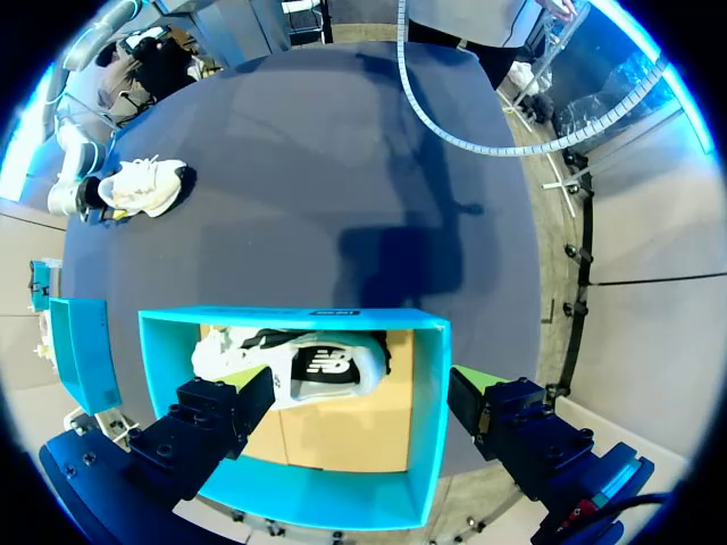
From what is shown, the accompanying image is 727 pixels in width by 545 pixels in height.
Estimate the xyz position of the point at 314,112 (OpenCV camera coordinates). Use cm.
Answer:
(-8.9, -31.0, 36.8)

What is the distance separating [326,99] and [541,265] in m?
1.352

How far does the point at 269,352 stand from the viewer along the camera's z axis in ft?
0.787

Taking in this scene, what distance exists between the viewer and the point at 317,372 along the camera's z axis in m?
0.288

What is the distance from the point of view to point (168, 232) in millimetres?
363

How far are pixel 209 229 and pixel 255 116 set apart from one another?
250 millimetres

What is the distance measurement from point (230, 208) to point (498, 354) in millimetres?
513

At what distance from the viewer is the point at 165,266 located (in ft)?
1.177

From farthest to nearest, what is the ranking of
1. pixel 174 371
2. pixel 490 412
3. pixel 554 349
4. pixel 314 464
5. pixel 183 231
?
pixel 554 349 > pixel 183 231 > pixel 314 464 > pixel 174 371 > pixel 490 412

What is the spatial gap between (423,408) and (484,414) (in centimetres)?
22.6

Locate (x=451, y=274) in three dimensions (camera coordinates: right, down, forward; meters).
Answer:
(0.134, -0.006, 0.342)

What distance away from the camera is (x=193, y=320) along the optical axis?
0.676ft

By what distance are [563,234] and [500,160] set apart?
4.190ft

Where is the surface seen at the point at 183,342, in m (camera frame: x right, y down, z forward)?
(-0.285, 0.103, 0.297)

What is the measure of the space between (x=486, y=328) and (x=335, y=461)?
1.097 feet

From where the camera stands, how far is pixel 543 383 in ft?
3.445

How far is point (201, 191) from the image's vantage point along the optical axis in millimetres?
365

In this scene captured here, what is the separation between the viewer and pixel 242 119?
0.374m

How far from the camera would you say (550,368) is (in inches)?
41.60

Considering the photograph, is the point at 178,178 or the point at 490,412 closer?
the point at 490,412

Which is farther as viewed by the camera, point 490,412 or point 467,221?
point 467,221

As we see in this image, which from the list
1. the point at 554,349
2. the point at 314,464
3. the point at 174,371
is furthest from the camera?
the point at 554,349

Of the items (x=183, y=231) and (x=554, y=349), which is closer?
(x=183, y=231)
